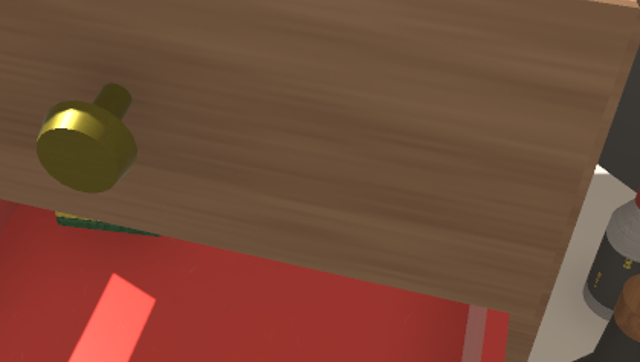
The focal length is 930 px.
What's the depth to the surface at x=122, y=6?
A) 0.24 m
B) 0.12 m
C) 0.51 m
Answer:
A
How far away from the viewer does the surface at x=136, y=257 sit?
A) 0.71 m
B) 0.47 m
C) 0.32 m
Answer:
B
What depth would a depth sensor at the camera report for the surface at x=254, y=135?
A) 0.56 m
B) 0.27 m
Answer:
B
